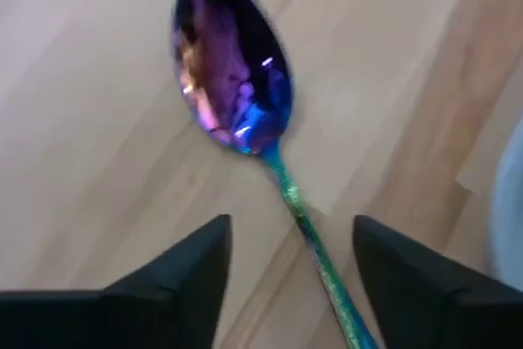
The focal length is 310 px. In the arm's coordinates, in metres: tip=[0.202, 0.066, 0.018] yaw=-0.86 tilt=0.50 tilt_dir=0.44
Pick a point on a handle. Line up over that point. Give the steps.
Handle: pixel (297, 208)
Where the gripper would land: (285, 230)
Gap right in the image ≈ 0.006 m
Gap up in the image ≈ 0.008 m
Image right, in the arm's axes = (cos(yaw), sin(yaw)) = (cos(-0.86), sin(-0.86)) = (0.652, -0.758)
Image up, in the arm's axes = (-sin(yaw), cos(yaw)) = (0.758, 0.652)
Move = gap right · image right + gap up · image up = 0.006 · (0.652, -0.758) + 0.008 · (0.758, 0.652) = (0.010, 0.001) m
New position = tip + move = (0.202, 0.066) + (0.010, 0.001) = (0.212, 0.067) m
Length of the move = √(0.010² + 0.001²) = 0.010 m
Lined up already (within 0.02 m)? 0.010 < 0.02, so yes
